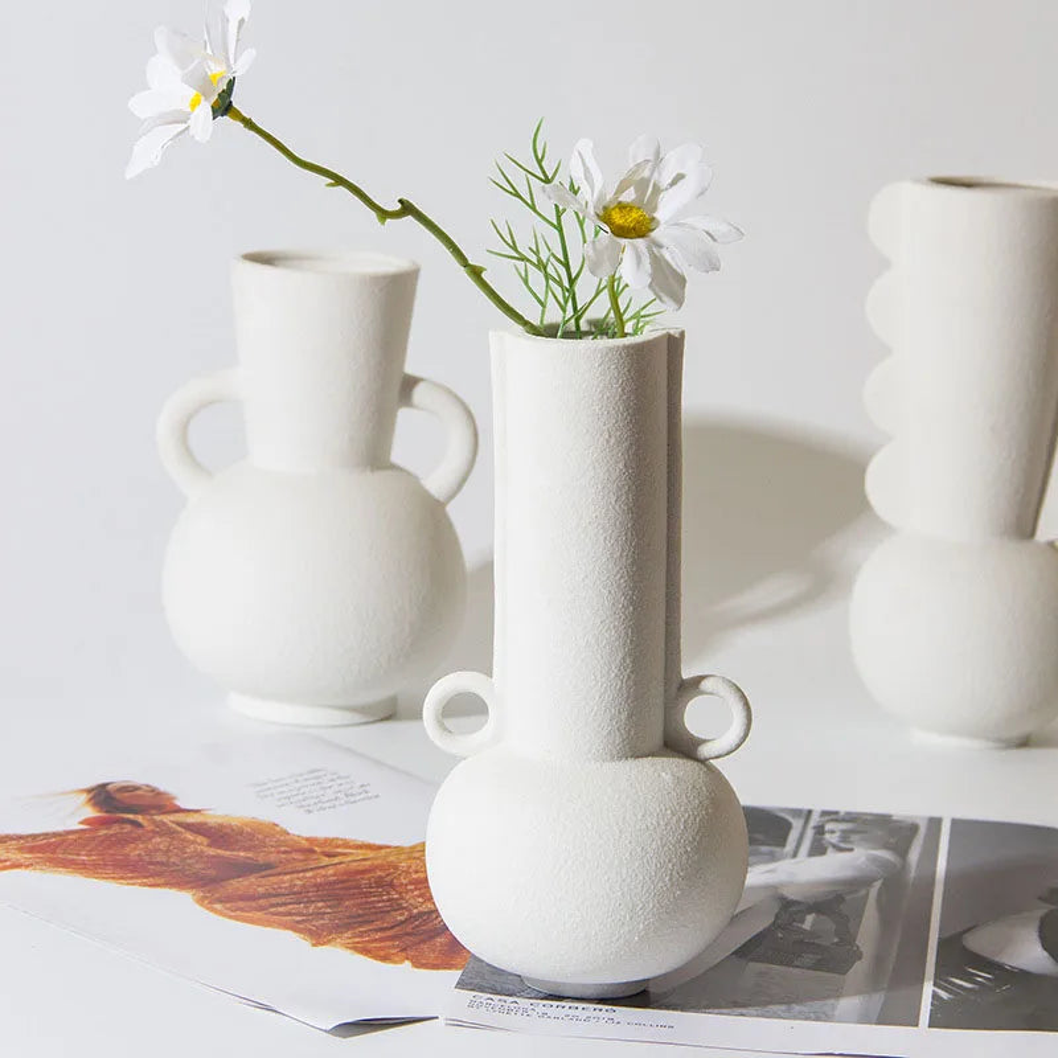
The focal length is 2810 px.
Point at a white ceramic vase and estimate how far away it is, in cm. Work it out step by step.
Location: (587, 693)
Edge pixels: (587, 344), (587, 995)
Apparent size = 995 − 344 = 651 px
Physical size ≈ 20.2 cm
Depth = focal length × physical size / apparent size = 2810 × 20.2 / 651 = 87.2 cm
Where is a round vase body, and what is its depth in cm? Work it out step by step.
Location: (585, 865)
Edge pixels: (429, 860), (743, 868)
Apparent size = √((743 − 429)² + (868 − 860)²) = 314 px
Physical size ≈ 9.8 cm
Depth = focal length × physical size / apparent size = 2810 × 9.8 / 314 = 87.7 cm
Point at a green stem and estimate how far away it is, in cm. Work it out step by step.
Location: (392, 216)
Edge pixels: (230, 107), (542, 329)
Apparent size = √((542 − 230)² + (329 − 107)²) = 383 px
Physical size ≈ 11.5 cm
Depth = focal length × physical size / apparent size = 2810 × 11.5 / 383 = 84.4 cm
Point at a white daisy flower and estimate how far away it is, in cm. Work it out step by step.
Location: (647, 216)
Edge pixels: (573, 152), (710, 271)
Apparent size = √((710 − 573)² + (271 − 152)²) = 181 px
Physical size ≈ 5.5 cm
Depth = focal length × physical size / apparent size = 2810 × 5.5 / 181 = 85.4 cm
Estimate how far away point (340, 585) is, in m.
1.15
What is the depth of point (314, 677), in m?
1.16
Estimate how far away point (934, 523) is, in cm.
115.4
